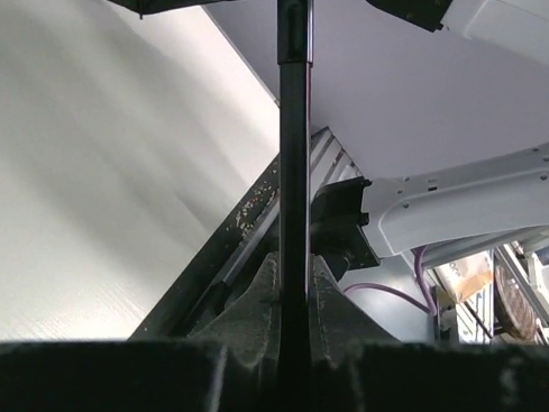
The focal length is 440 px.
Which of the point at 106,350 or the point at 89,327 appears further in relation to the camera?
the point at 89,327

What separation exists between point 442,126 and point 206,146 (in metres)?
0.365

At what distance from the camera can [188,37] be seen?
56.4cm

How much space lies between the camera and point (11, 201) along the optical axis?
33.7 cm

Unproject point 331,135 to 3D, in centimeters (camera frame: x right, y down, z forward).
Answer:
(9.5, -11.9, 72.5)

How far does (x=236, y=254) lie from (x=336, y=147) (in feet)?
1.048

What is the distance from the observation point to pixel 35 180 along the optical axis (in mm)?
355

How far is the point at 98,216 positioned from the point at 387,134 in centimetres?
46.7

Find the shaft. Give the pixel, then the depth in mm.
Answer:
(295, 166), 93 mm

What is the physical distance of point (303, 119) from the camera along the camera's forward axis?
9.2cm

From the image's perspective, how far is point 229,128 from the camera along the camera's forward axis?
21.86 inches

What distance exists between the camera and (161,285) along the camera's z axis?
40.0cm

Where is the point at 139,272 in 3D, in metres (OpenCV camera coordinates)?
(-0.118, 0.058, 0.390)

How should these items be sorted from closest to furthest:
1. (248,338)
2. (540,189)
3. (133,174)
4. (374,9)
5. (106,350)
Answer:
(106,350), (248,338), (540,189), (133,174), (374,9)

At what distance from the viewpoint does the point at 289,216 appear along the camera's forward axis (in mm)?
94

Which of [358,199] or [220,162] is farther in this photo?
[220,162]

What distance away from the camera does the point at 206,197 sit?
48.1cm

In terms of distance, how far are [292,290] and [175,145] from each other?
0.407 metres
